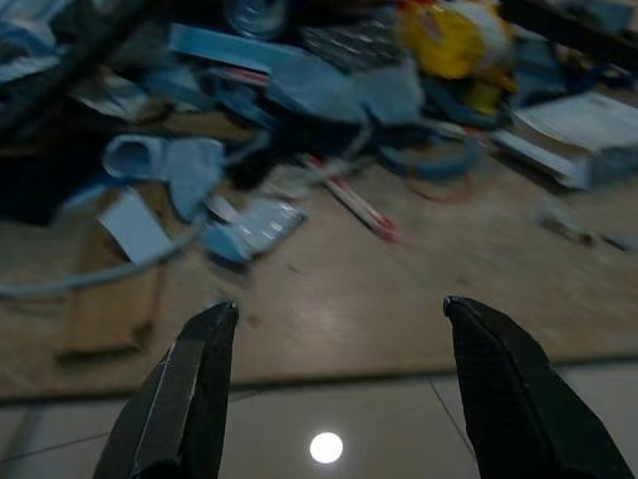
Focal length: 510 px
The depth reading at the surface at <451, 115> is 38.2 cm.
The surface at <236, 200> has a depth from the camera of 31.2 cm.
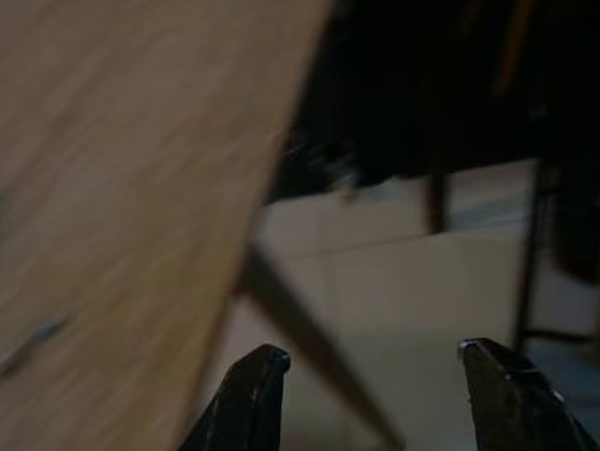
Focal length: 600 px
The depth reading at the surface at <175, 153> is 28.4 cm.
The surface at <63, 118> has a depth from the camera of 32.8 cm.
